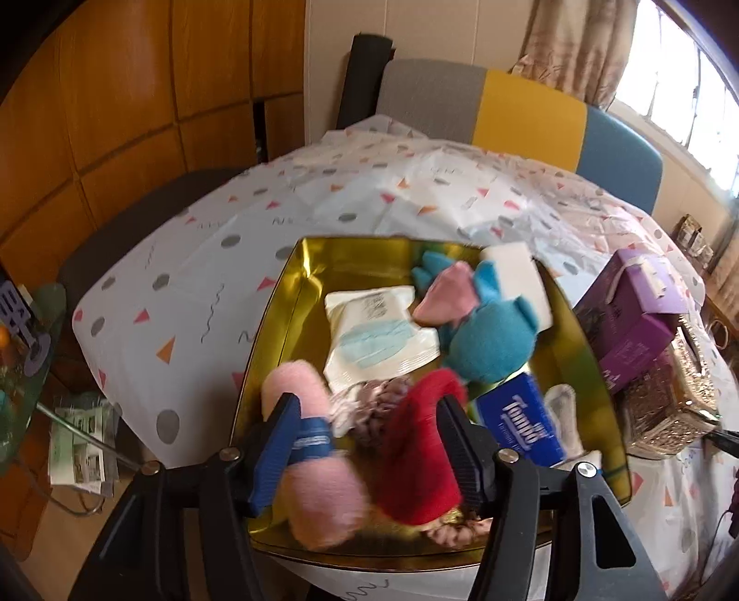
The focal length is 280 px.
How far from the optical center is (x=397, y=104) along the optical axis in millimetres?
807

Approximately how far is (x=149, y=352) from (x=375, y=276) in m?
0.268

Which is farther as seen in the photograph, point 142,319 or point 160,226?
point 160,226

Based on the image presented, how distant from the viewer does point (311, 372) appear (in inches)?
7.50

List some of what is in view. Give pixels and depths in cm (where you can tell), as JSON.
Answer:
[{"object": "mask packet", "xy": [374, 333], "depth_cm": 19.8}, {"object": "purple box", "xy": [633, 315]}, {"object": "red soft toy", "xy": [416, 458], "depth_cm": 13.2}, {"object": "white sponge", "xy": [513, 273], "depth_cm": 25.7}, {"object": "chair", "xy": [508, 107], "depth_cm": 65.7}, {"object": "gold tray", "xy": [277, 315], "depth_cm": 23.4}]

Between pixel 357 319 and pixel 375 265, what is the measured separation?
0.117m

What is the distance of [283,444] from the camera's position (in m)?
0.093

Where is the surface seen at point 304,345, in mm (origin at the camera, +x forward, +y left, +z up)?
(253, 57, -21)

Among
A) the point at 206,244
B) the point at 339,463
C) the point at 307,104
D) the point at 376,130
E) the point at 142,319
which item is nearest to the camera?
the point at 339,463

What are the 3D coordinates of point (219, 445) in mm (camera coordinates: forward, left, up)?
(186, 116, -96)

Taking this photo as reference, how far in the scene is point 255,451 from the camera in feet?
0.253

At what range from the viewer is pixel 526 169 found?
70.7cm

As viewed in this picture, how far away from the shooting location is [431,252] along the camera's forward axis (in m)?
0.292

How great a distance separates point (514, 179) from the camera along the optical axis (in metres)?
0.638

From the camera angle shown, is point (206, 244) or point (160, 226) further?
point (160, 226)

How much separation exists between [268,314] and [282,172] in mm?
505

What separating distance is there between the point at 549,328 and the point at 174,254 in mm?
516

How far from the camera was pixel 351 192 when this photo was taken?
45.0cm
